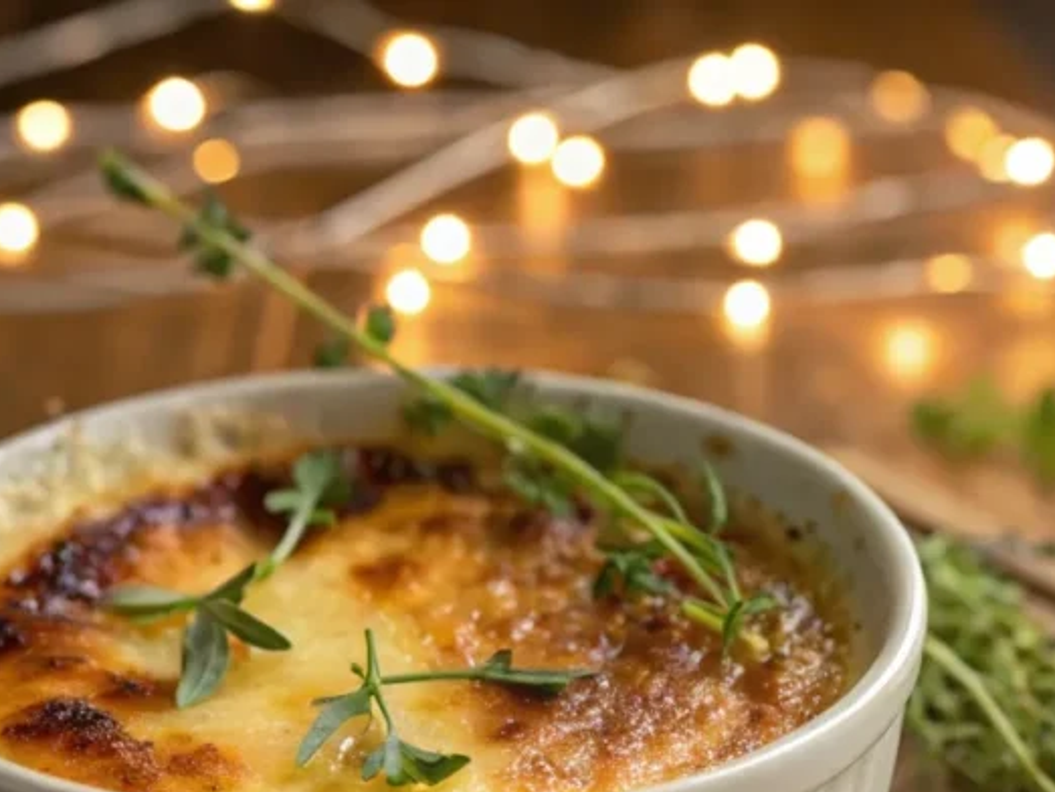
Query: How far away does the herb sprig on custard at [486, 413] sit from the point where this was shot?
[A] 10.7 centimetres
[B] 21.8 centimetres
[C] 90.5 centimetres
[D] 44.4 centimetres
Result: [D] 44.4 centimetres
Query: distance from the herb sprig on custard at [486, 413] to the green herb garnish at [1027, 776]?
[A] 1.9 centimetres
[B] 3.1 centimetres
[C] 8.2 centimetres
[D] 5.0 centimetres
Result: [C] 8.2 centimetres
